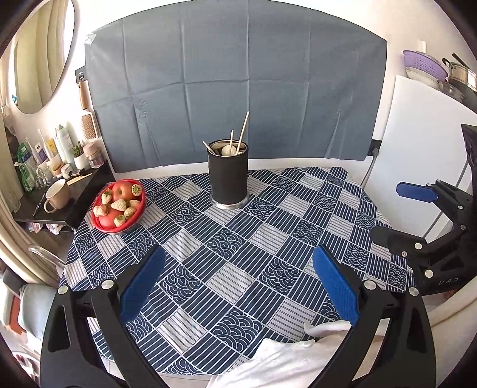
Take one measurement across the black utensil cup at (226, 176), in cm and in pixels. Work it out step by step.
Actual size ≈ 10.1 cm
Edges: (209, 178), (247, 175)
Size in pixels = √((247 - 209)² + (178 - 175)²) = 38 px
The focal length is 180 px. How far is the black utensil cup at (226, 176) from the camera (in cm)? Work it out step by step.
Distance = focal length × actual size / size in pixels = 180 × 10.1 / 38 = 47.8 cm
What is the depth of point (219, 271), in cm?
36.7
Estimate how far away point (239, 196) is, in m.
0.508
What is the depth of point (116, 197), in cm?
41.0
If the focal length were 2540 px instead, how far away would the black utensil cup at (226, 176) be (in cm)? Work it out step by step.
Distance = focal length × actual size / size in pixels = 2540 × 10.1 / 38 = 675.1 cm
